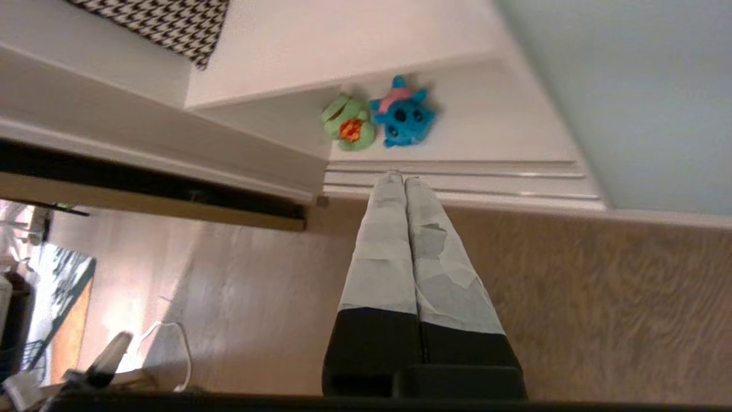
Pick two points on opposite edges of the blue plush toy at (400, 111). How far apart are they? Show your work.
Real size ≈ 12.9 cm
Opposite edges: (374, 120), (422, 104)
Size in pixels = sqrt((422 - 374)^2 + (120 - 104)^2) = 51 px
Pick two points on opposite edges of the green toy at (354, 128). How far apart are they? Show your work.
Real size ≈ 16.4 cm
Opposite edges: (330, 104), (370, 144)
Size in pixels = sqrt((370 - 330)^2 + (144 - 104)^2) = 57 px
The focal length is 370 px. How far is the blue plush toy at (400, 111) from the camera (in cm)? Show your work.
Depth = focal length * real size / size in pixels = 370 * 12.9 / 51 = 93.6 cm
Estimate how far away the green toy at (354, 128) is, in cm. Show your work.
Depth = focal length * real size / size in pixels = 370 * 16.4 / 57 = 106.5 cm
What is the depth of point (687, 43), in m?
0.202
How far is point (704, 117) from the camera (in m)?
0.279
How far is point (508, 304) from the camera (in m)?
0.845
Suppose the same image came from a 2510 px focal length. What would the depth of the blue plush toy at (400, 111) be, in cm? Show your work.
Depth = focal length * real size / size in pixels = 2510 * 12.9 / 51 = 634.9 cm
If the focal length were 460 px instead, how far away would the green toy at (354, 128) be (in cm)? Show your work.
Depth = focal length * real size / size in pixels = 460 * 16.4 / 57 = 132.4 cm
